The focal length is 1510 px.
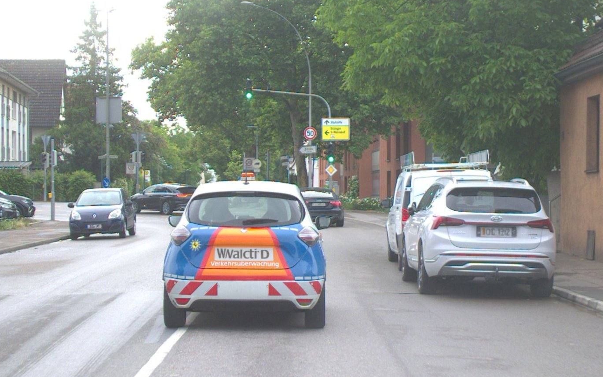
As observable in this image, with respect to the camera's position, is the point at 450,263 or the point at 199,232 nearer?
the point at 199,232

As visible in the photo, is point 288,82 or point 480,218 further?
point 288,82

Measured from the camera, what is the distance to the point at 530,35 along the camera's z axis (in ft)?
104

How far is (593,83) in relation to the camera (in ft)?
100

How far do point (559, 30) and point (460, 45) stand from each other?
2202 millimetres

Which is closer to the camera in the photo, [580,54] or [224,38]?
[580,54]

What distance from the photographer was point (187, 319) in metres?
15.0

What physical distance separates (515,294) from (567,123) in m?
12.9

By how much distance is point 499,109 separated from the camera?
104ft

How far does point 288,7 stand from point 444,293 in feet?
166

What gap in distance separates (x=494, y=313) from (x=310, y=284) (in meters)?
4.20

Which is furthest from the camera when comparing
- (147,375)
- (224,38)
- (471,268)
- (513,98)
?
(224,38)

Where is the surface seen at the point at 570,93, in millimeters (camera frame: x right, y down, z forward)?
(5488, -1923, 30824)

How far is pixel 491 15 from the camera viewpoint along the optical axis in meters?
31.3

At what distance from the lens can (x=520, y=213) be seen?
21.0 meters

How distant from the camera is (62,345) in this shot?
1437 centimetres

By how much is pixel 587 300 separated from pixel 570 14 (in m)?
12.3

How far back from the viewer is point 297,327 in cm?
1557

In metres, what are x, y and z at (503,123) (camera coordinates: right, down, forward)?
(4.18, -1.34, 31.27)

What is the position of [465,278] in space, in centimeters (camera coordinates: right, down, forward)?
(235, 129, 2168)

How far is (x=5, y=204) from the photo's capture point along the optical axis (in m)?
48.5

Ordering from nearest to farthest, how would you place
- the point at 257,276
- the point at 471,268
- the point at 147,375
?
the point at 147,375 < the point at 257,276 < the point at 471,268

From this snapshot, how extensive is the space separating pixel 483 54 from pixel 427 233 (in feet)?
33.1
